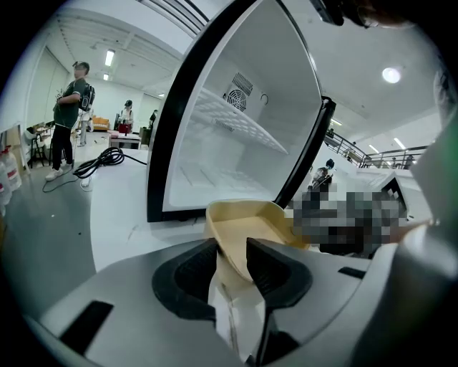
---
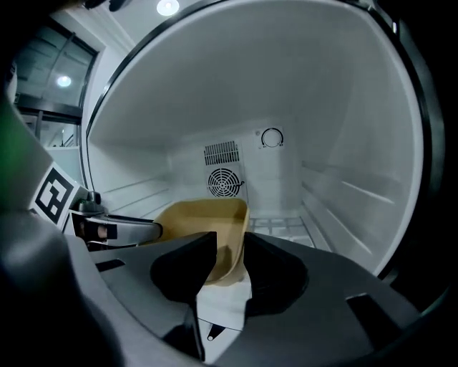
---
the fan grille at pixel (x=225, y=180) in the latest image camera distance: 0.252 m.
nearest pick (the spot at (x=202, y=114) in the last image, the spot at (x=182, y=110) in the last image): The spot at (x=182, y=110) in the last image.
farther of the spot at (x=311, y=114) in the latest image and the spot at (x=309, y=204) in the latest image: The spot at (x=309, y=204) in the latest image.
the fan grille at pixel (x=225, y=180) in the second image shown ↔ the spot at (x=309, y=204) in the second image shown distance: 0.178 m.
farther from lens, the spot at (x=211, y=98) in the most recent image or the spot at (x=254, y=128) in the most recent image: The spot at (x=254, y=128) in the most recent image.
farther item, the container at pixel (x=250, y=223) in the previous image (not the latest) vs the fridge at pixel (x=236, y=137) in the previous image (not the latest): The fridge.
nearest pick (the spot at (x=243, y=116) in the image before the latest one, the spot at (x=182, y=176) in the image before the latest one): The spot at (x=243, y=116) in the image before the latest one.
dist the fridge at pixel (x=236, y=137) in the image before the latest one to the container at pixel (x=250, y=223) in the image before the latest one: 0.340 m.
